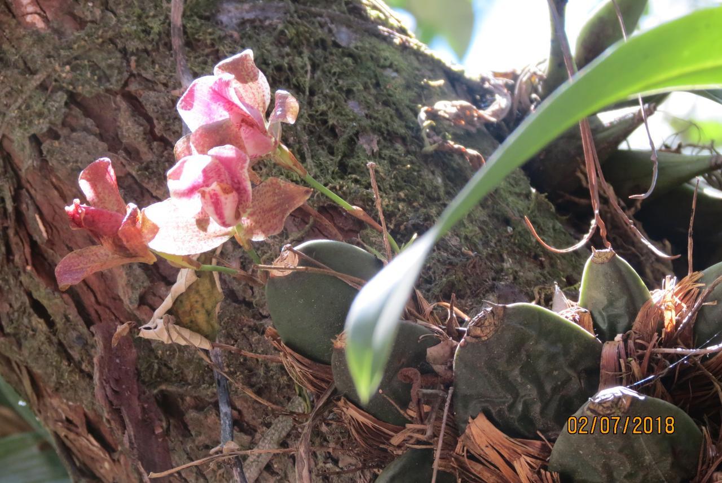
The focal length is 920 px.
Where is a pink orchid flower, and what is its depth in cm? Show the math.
Pixel: (219, 204)
Endpoints: (147, 217), (309, 188)
Size in the image = sqrt((309 - 147)**2 + (217 - 188)**2) = 165 px
Actual size ~ 4.2 cm
Distance = focal length * actual size / size in the image = 920 * 4.2 / 165 = 23.4 cm
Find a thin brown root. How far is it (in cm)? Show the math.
Pixel: (379, 208)
Endpoints: (370, 162), (390, 260)
Size in the image = sqrt((390 - 370)**2 + (260 - 162)**2) = 100 px
Actual size ~ 2.8 cm
Distance = focal length * actual size / size in the image = 920 * 2.8 / 100 = 25.8 cm
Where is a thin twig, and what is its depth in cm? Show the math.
Pixel: (233, 456)
Endpoints: (148, 474), (338, 448)
Size in the image = sqrt((338 - 148)**2 + (474 - 448)**2) = 192 px
Actual size ~ 5.7 cm
Distance = focal length * actual size / size in the image = 920 * 5.7 / 192 = 27.3 cm
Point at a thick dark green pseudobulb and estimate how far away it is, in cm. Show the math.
Pixel: (524, 370)
Endpoints: (455, 382), (601, 356)
Size in the image = sqrt((601 - 455)**2 + (382 - 356)**2) = 148 px
Actual size ~ 3.7 cm
Distance = focal length * actual size / size in the image = 920 * 3.7 / 148 = 23.0 cm
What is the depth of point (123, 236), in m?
0.239
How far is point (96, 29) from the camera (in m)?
0.359
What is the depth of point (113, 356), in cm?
33.5
